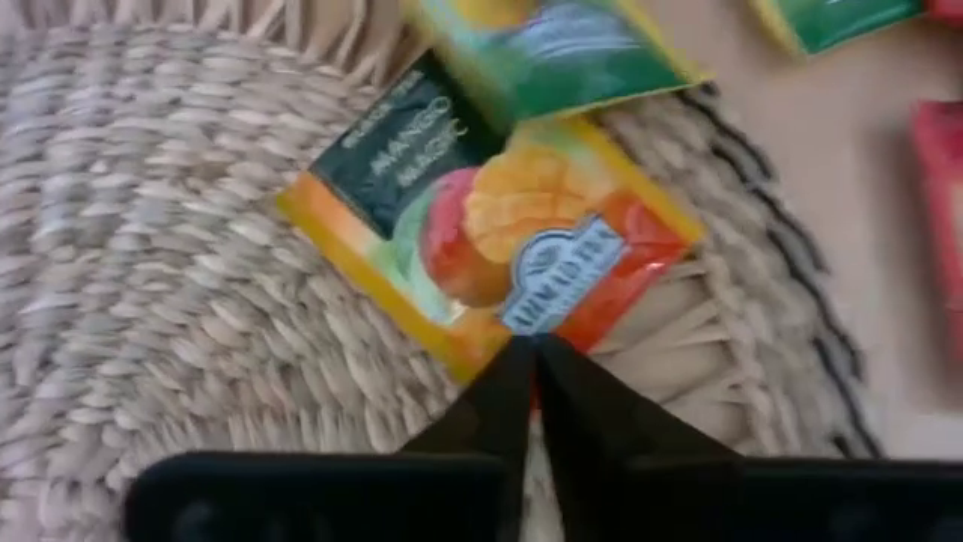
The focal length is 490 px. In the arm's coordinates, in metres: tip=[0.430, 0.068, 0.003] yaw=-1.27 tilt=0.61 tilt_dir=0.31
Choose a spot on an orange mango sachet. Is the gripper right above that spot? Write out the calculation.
Orange mango sachet: pixel (497, 247)
Where the gripper would land: (530, 363)
Gap right in the image ~ -0.008 m
Gap up in the image ~ 0.025 m
Image right, in the arm's axes = (cos(yaw), sin(yaw)) = (cos(-1.27), sin(-1.27)) = (0.296, -0.955)
Image up, in the arm's axes = (-sin(yaw), cos(yaw)) = (0.955, 0.296)
Move = gap right * image right + gap up * image up = -0.008 * (0.296, -0.955) + 0.025 * (0.955, 0.296) = (0.022, 0.015) m
Goal = tip + move = (0.430, 0.068) + (0.022, 0.015) = (0.452, 0.083) m
Length of the move = sqrt(0.022**2 + 0.015**2) = 0.027 m
Lined up (within 0.02 m)? 0.027 >= 0.02, so no
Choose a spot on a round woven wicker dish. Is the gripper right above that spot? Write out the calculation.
Round woven wicker dish: pixel (166, 286)
Where the gripper would land: (530, 363)
Gap right in the image ~ -0.085 m
Gap up in the image ~ 0.018 m
Image right, in the arm's axes = (cos(yaw), sin(yaw)) = (cos(-1.27), sin(-1.27)) = (0.296, -0.955)
Image up, in the arm's axes = (-sin(yaw), cos(yaw)) = (0.955, 0.296)
Move = gap right * image right + gap up * image up = -0.085 * (0.296, -0.955) + 0.018 * (0.955, 0.296) = (-0.008, 0.087) m
Goal = tip + move = (0.430, 0.068) + (-0.008, 0.087) = (0.422, 0.155) m
Length of the move = sqrt((-0.008)**2 + 0.087**2) = 0.087 m
Lined up (within 0.02 m)? 0.087 >= 0.02, so no
